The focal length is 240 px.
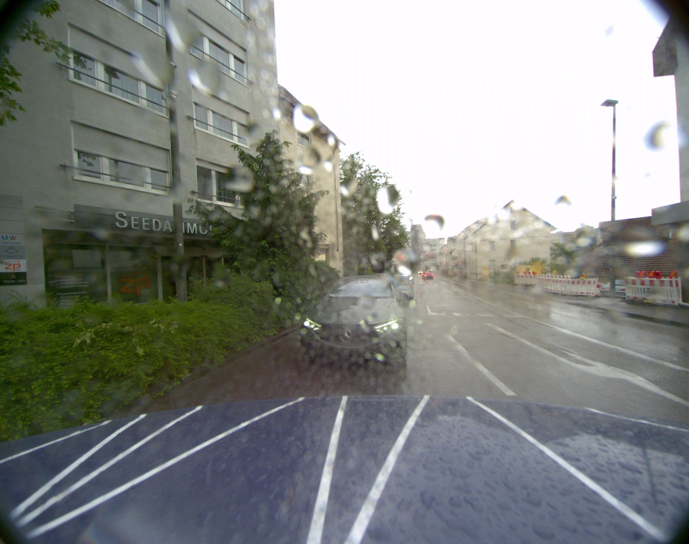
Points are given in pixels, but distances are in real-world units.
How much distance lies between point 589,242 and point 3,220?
341 feet

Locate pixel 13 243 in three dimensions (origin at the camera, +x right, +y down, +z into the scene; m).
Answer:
(-7.90, -0.75, 5.75)

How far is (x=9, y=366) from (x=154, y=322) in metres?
1.44

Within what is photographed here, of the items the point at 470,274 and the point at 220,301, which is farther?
the point at 470,274

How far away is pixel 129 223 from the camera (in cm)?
705

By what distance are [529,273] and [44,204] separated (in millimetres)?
30514

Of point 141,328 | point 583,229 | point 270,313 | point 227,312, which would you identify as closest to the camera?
point 141,328

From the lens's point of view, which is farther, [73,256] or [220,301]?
[73,256]

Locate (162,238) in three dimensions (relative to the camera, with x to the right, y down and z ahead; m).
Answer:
(-6.00, -1.17, 7.94)

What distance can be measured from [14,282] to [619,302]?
2099cm

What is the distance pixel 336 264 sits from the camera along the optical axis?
18.0 m

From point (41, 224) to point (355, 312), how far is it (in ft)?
26.8

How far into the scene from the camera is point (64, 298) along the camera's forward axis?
810 cm

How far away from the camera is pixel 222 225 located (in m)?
6.91

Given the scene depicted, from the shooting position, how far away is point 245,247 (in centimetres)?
694

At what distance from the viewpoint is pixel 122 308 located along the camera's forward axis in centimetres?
918

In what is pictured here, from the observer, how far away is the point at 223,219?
23.6 ft

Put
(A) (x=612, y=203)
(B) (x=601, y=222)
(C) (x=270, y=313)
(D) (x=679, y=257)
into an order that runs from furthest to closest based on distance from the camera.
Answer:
(B) (x=601, y=222) → (A) (x=612, y=203) → (D) (x=679, y=257) → (C) (x=270, y=313)

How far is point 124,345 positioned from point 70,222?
6.10 meters

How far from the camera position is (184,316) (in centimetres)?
415

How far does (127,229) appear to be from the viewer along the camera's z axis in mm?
7235

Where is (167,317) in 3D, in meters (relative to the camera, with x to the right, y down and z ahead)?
(-2.88, 0.68, 3.91)
